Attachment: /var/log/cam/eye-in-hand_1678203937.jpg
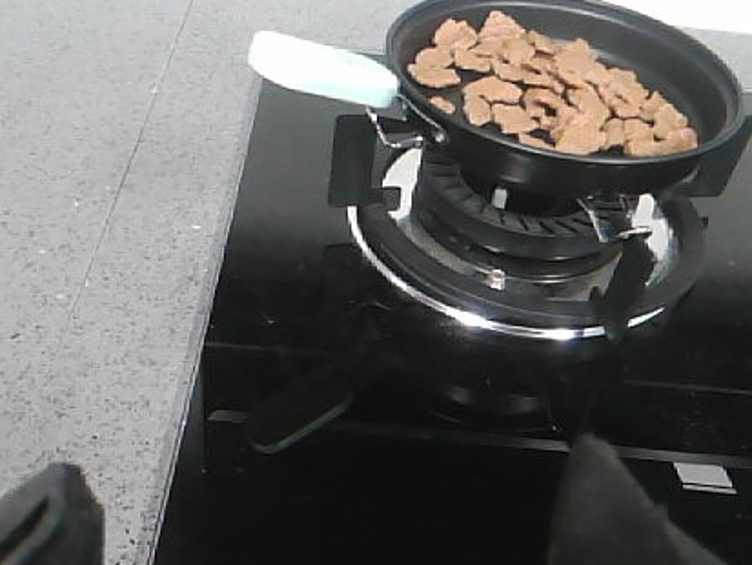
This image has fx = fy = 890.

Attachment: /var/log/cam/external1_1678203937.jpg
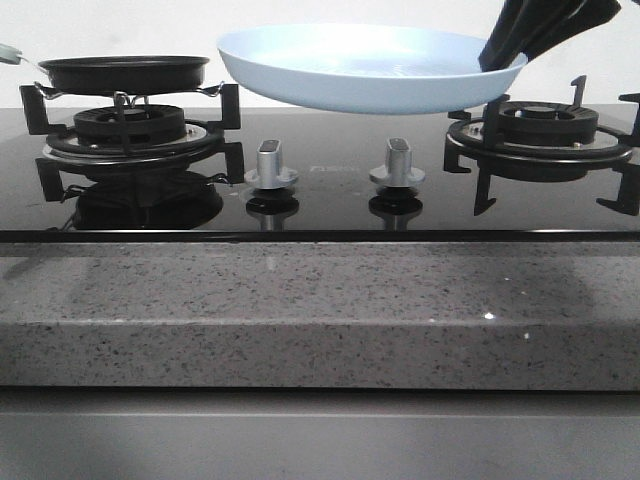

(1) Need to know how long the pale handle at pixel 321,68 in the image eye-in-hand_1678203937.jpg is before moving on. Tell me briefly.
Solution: Roughly 63 millimetres at its longest.
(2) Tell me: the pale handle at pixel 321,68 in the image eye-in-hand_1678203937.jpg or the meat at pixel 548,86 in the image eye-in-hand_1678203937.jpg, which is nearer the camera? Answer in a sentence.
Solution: It looks like the pale handle is nearer.
